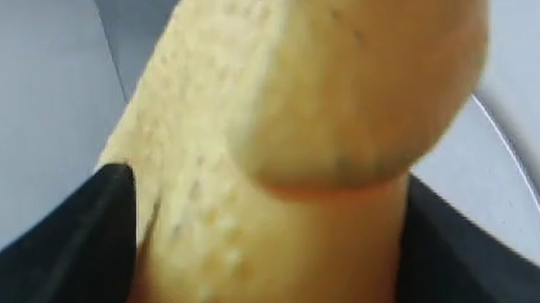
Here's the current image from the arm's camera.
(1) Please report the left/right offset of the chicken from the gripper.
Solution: 1 millimetre to the right
